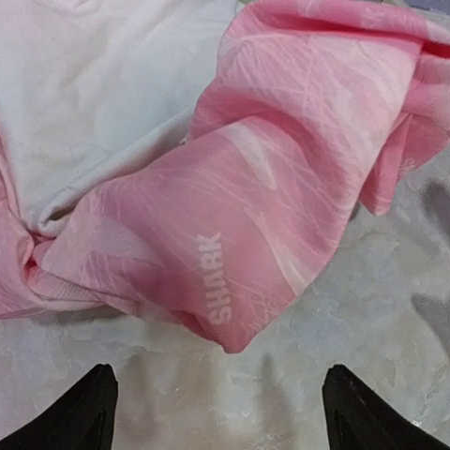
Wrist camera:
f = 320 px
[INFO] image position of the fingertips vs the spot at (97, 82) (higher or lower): lower
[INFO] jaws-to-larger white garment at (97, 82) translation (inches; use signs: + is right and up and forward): -3.1, +3.6, +5.5
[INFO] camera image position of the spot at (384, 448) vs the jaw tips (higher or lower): lower
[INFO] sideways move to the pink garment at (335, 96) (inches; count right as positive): +1.3
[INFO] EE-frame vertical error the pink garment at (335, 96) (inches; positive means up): +3.3
